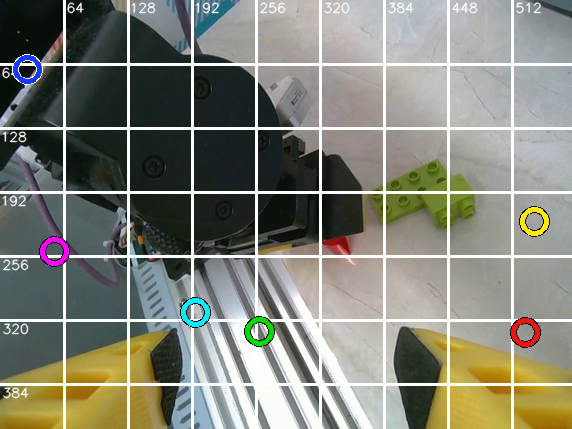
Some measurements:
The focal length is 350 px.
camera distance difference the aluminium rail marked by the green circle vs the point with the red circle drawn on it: 8.8 centimetres.
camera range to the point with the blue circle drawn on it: 13.5 centimetres.
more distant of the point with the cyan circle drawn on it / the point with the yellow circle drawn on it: The point with the cyan circle drawn on it.
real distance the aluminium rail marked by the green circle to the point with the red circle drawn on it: 19.9 centimetres.
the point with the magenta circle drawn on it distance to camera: 48.6 centimetres.
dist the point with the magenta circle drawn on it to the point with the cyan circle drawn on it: 27.3 centimetres.
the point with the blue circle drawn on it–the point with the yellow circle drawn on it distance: 30.5 centimetres.
